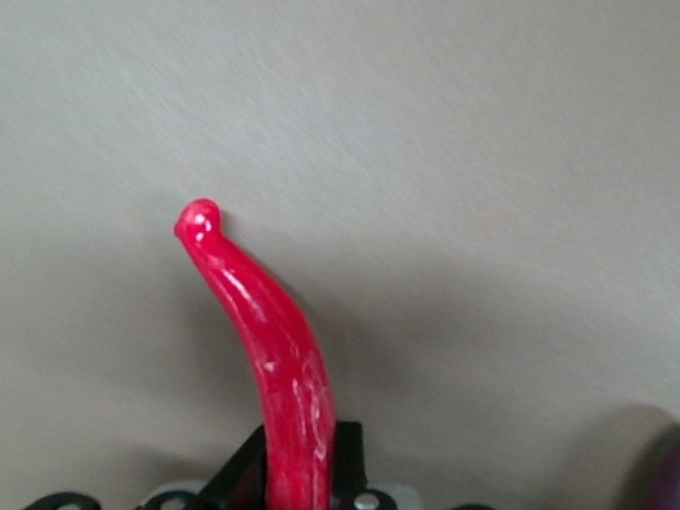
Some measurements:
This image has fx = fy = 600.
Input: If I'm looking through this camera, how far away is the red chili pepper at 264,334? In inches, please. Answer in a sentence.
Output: The red chili pepper at 264,334 sits 6 in from the camera.
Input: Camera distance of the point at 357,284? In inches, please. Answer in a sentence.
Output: The depth of the point at 357,284 is 6 in.
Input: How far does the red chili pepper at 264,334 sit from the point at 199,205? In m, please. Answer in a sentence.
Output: distance from the point at 199,205 to the red chili pepper at 264,334 is roughly 0.04 m
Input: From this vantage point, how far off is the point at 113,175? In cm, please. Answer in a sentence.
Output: The point at 113,175 sits 16 cm from the camera.
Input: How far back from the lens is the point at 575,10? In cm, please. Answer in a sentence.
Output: Relative to the camera, the point at 575,10 sits at a depth of 16 cm.
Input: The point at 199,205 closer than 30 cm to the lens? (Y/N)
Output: Y
